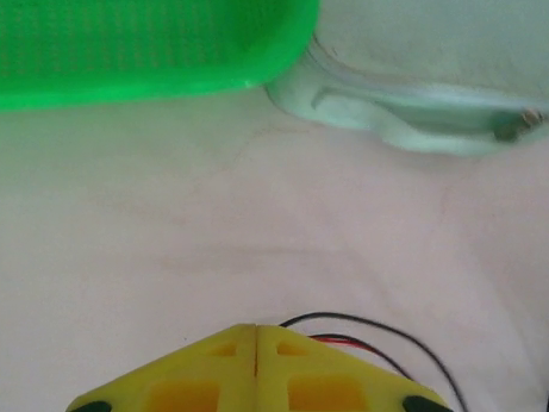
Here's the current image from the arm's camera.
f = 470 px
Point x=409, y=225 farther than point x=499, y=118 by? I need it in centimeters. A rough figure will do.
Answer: 5
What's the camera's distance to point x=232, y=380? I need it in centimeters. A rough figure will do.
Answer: 7
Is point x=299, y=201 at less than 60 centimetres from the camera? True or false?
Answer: true
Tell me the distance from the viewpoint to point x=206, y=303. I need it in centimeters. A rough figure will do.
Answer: 32
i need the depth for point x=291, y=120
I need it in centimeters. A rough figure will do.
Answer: 36
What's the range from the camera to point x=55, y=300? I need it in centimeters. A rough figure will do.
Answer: 30
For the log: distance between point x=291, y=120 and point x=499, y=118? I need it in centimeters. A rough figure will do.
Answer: 14
